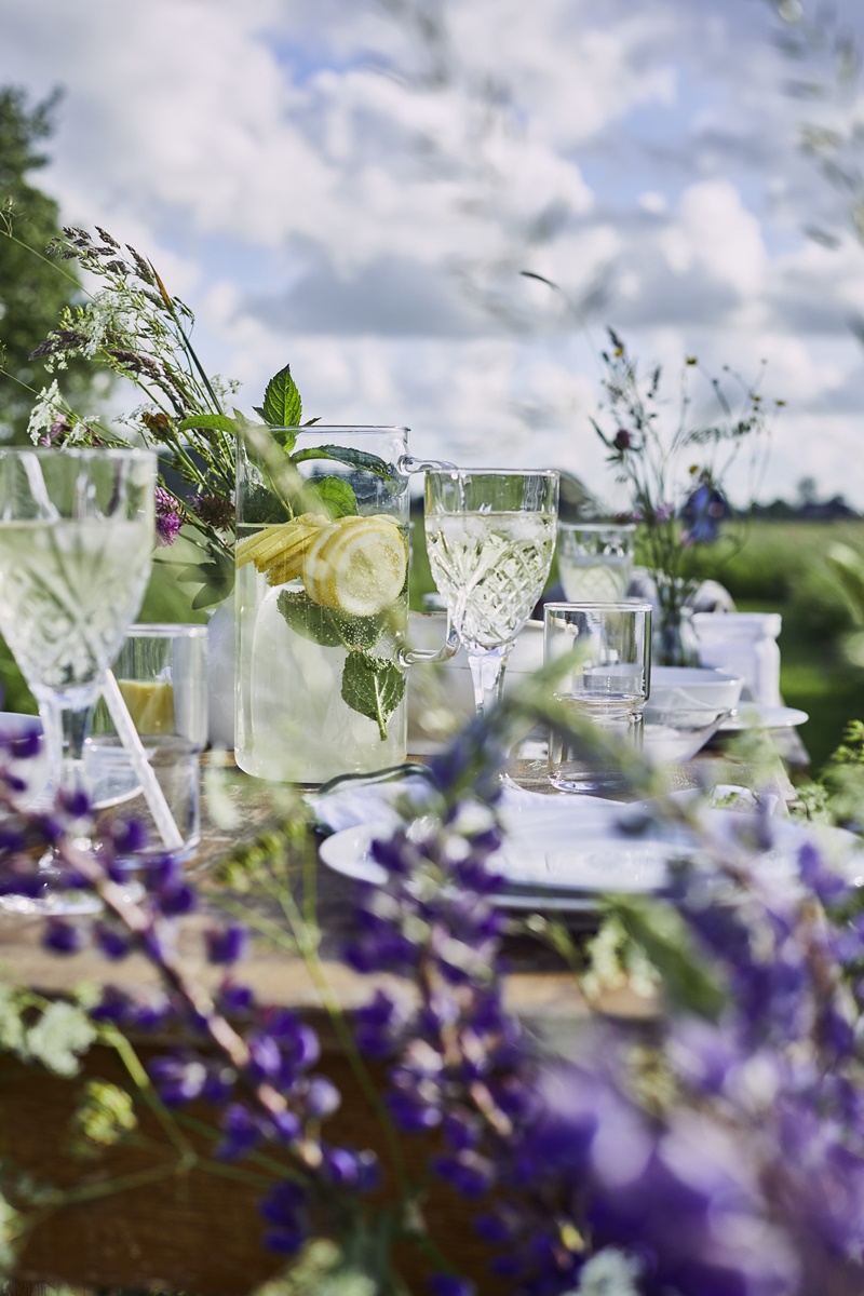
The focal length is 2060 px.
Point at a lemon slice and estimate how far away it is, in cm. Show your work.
Position in the image: (356, 565)
Edge pixels: (309, 595), (402, 537)
Size in the image = √((402 − 309)² + (595 − 537)²) = 110 px
Real size ≈ 6.6 cm
Distance from the camera = focal length × real size / size in the image = 2060 × 6.6 / 110 = 123.6 cm
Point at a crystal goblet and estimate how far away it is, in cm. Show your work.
Position in the image: (489, 558)
Edge pixels: (482, 712), (493, 468)
Size in the image = √((493 − 482)² + (712 − 468)²) = 244 px
Real size ≈ 15.0 cm
Distance from the camera = focal length × real size / size in the image = 2060 × 15.0 / 244 = 126.6 cm
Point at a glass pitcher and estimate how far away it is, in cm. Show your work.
Position in the image: (323, 601)
Edge pixels: (320, 782), (328, 427)
Size in the image = √((328 − 320)² + (782 − 427)²) = 355 px
Real size ≈ 21.7 cm
Distance from the camera = focal length × real size / size in the image = 2060 × 21.7 / 355 = 125.9 cm
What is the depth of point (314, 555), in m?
1.227
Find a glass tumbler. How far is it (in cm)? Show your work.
Position in the image: (598, 689)
Edge pixels: (589, 791), (604, 604)
Size in the image = √((604 − 589)² + (791 − 604)²) = 188 px
Real size ≈ 11.8 cm
Distance from the camera = focal length × real size / size in the image = 2060 × 11.8 / 188 = 129.3 cm
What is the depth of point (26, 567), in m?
0.965
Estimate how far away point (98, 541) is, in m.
0.963
